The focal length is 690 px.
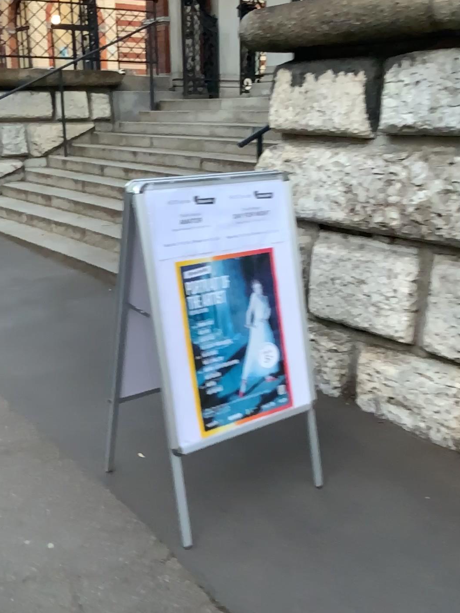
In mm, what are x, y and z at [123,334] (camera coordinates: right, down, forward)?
(-375, 98, 2444)

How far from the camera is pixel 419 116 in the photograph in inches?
111

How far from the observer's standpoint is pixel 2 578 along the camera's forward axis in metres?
2.11

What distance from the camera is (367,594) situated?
206 cm

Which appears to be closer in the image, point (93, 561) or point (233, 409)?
point (93, 561)

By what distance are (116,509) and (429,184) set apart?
1.77m

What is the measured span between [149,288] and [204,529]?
2.80ft

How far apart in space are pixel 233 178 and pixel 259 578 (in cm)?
131

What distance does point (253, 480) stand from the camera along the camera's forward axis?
265 centimetres

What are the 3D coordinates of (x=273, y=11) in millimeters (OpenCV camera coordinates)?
(208, -1421, 3346)

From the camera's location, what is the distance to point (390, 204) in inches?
118

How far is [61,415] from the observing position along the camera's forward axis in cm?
317

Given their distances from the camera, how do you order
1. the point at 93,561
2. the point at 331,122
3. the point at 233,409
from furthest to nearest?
the point at 331,122 → the point at 233,409 → the point at 93,561

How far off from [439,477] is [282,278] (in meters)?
1.02

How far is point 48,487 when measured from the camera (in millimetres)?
2591

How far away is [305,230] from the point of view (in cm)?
346

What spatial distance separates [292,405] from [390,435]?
73 cm

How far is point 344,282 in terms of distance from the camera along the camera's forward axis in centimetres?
328

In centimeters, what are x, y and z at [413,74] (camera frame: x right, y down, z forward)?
(75, -96, 285)

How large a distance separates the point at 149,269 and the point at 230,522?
0.93 metres

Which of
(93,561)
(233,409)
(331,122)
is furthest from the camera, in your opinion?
(331,122)
